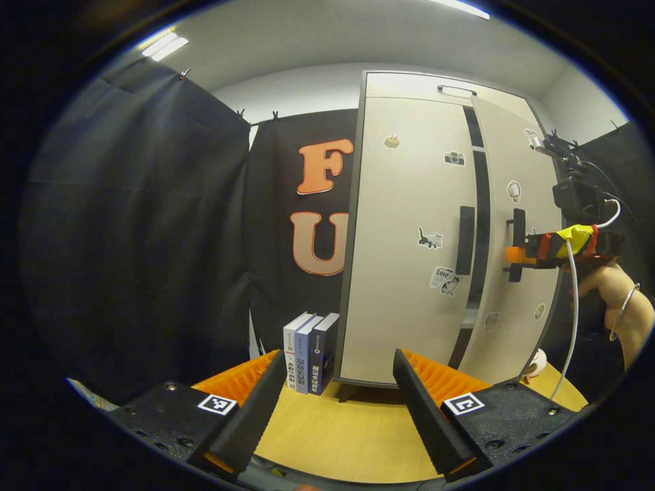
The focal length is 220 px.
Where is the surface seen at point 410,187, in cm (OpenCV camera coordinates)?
(17.0, -13.6, 41.3)

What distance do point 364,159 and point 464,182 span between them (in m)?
0.228

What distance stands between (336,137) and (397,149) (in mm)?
657

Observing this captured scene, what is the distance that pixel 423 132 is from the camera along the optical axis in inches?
15.86

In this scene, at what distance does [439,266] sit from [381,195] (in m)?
0.205

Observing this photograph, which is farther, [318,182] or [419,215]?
[318,182]

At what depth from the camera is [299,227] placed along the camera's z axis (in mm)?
1014

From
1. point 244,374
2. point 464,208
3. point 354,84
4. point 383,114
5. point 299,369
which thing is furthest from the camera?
point 354,84

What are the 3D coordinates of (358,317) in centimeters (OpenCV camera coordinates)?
(6.6, 17.8, 44.8)

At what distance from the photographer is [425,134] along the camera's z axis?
1.317 feet

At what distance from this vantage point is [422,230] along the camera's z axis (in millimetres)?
408

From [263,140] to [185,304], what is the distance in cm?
101.0

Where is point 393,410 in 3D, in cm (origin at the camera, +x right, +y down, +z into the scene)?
(18.4, 55.8, 44.9)

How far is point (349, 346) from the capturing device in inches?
18.01

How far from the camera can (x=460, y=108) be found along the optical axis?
373mm

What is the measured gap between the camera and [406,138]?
0.413m

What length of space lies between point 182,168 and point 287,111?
74.8 cm

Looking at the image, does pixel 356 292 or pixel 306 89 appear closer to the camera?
pixel 356 292

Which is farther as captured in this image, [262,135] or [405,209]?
[262,135]

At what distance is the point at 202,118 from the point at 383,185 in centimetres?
88.9

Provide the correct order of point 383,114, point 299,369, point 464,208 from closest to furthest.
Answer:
1. point 464,208
2. point 383,114
3. point 299,369

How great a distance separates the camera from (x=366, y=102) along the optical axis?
0.441 m

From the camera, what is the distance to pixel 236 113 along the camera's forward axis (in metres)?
0.908
